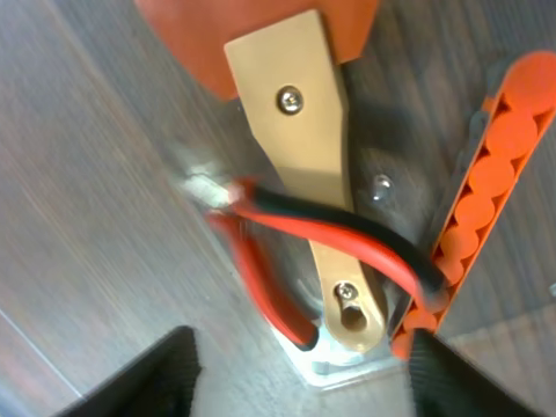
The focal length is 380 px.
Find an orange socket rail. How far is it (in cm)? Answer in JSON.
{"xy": [525, 104], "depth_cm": 11.6}
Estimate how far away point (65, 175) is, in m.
0.175
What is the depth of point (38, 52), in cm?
15.5
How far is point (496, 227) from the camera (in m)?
0.156
